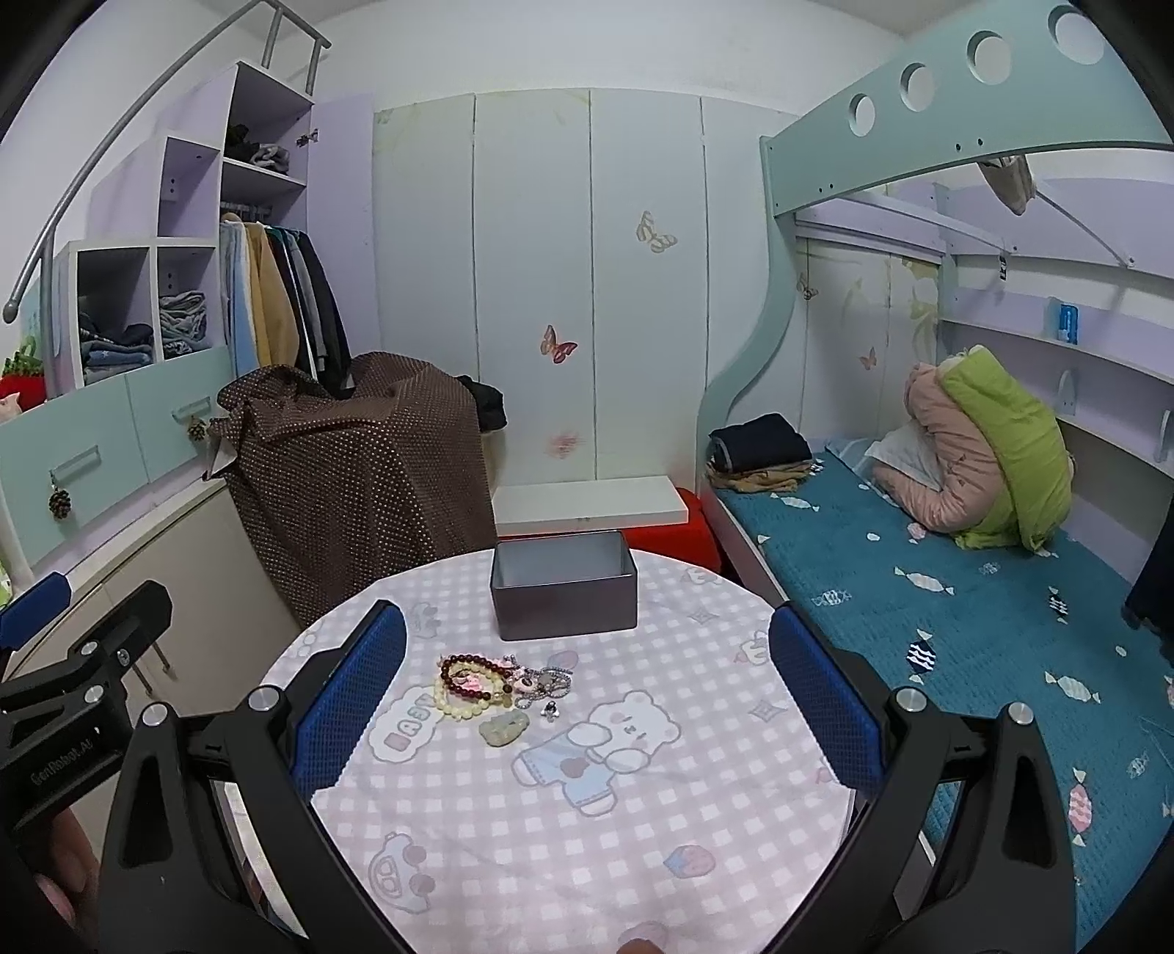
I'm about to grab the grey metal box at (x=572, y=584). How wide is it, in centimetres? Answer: About 14.0 cm
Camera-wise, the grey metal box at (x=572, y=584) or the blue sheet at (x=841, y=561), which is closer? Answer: The grey metal box
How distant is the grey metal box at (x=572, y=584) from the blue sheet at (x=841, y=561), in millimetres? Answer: About 867 mm
